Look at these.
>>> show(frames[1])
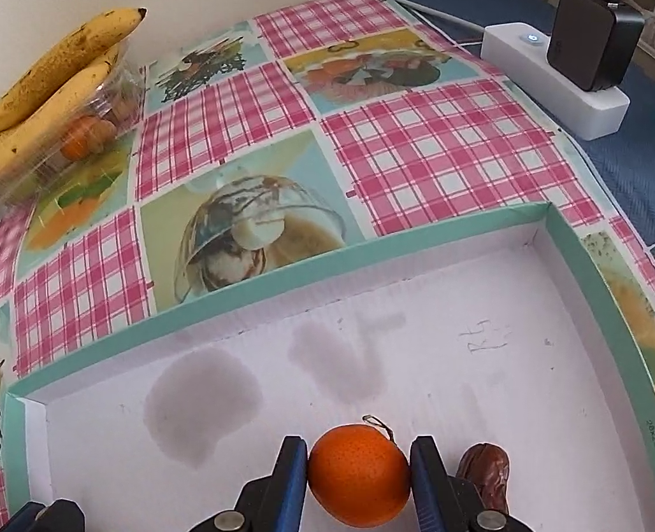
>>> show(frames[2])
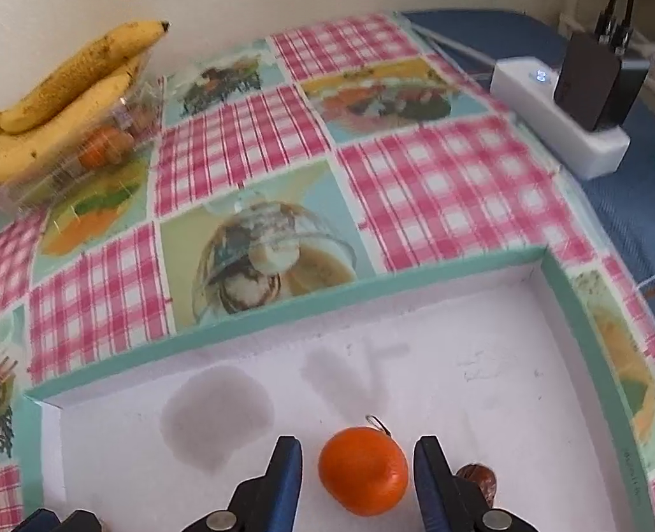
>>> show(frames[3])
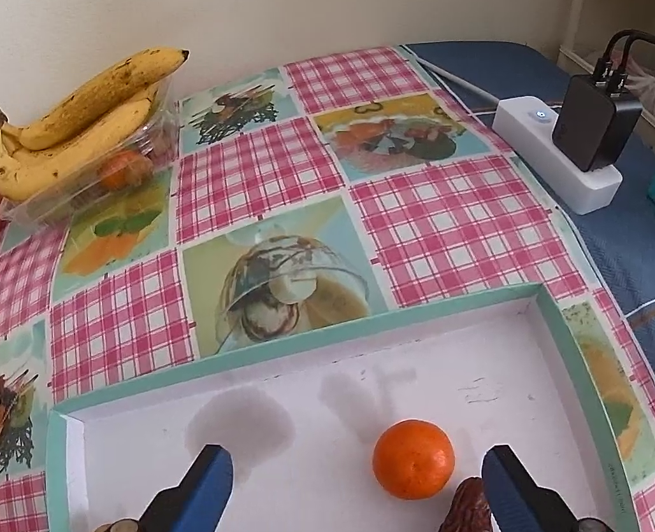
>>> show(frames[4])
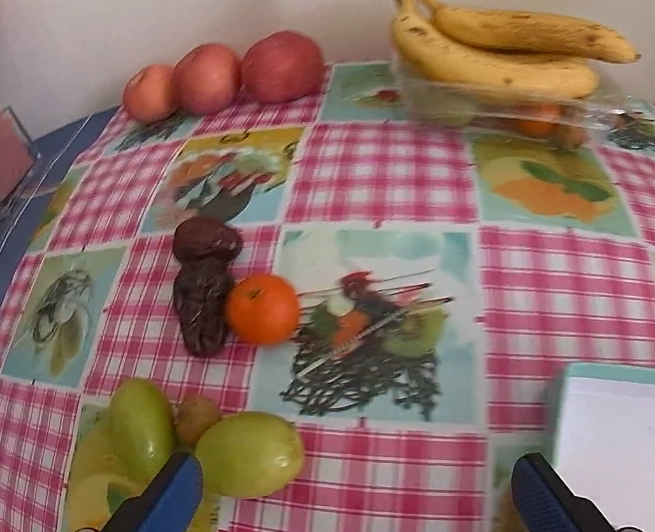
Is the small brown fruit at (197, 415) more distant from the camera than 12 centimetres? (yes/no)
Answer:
Yes
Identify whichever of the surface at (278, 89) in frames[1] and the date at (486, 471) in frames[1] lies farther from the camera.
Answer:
The surface at (278, 89) in frames[1]
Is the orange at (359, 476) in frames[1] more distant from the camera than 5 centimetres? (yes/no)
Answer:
Yes
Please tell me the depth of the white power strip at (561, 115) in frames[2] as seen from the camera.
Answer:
22.4 centimetres
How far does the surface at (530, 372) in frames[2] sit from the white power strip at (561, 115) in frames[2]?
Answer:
18.3 centimetres
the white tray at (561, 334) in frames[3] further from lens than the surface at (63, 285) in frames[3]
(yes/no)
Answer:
No
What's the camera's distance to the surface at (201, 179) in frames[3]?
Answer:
30.5 centimetres
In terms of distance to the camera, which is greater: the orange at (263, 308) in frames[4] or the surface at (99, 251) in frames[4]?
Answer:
The surface at (99, 251) in frames[4]
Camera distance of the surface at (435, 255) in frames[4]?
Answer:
22.4 centimetres
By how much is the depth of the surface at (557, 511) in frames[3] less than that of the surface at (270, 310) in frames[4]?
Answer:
13.0 centimetres
